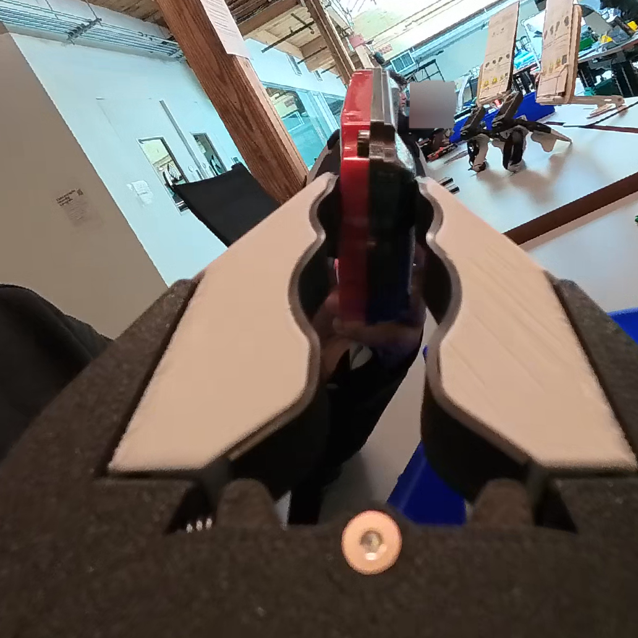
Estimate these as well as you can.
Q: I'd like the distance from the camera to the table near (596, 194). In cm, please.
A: 69.5 centimetres
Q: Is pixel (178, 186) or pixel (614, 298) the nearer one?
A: pixel (614, 298)
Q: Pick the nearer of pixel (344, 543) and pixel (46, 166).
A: pixel (344, 543)
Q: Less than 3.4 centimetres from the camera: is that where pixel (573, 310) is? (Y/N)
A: N
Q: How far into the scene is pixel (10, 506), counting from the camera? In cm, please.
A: 7.0 centimetres
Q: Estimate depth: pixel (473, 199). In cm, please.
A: 107.4 centimetres
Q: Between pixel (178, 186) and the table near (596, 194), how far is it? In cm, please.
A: 101.8 centimetres
